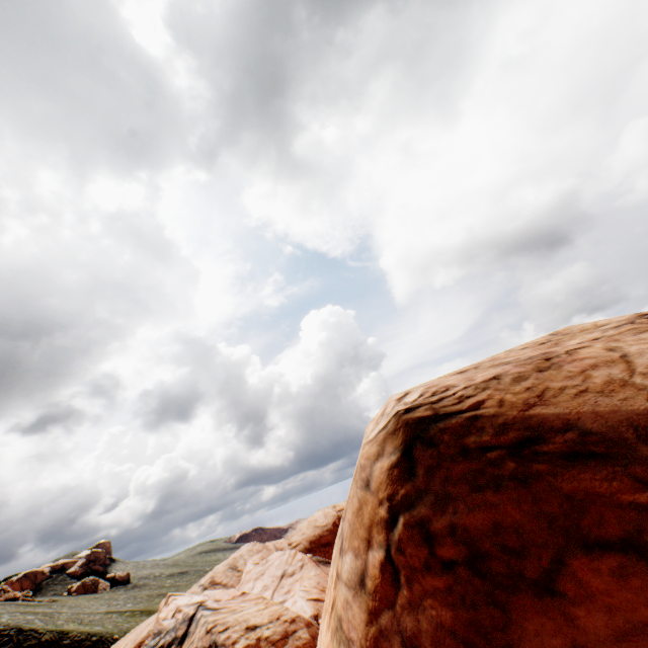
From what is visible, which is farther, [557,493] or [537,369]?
[537,369]

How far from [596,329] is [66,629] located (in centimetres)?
4794

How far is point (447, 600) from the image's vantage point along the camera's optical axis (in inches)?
132

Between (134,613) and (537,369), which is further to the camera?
(134,613)

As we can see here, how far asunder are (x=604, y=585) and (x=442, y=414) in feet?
6.98

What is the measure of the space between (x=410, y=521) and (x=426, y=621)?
928mm

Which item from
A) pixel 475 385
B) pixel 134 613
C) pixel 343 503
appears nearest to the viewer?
pixel 475 385

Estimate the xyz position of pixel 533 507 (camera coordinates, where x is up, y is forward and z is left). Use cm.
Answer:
(-191, 336, -217)

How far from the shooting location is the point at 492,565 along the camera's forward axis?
3.29 meters

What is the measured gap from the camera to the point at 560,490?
3.33m

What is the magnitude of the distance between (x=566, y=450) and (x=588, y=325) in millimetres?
7948

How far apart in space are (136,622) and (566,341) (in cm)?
7560

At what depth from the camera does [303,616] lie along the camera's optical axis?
12414 millimetres

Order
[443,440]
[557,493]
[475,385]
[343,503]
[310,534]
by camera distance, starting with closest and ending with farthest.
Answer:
[557,493] < [443,440] < [475,385] < [310,534] < [343,503]

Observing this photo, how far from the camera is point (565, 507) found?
3238 millimetres

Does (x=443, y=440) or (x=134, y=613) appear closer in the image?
(x=443, y=440)

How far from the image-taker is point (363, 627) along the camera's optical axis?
13.5ft

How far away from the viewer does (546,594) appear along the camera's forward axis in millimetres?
3006

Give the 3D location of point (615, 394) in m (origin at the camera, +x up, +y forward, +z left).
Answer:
(-0.92, 4.23, -3.80)

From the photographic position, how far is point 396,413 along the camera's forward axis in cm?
504

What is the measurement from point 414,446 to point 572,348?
14.8 ft

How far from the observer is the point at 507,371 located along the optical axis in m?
5.69

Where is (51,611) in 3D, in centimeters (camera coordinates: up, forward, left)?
(-4989, 5631, 4743)
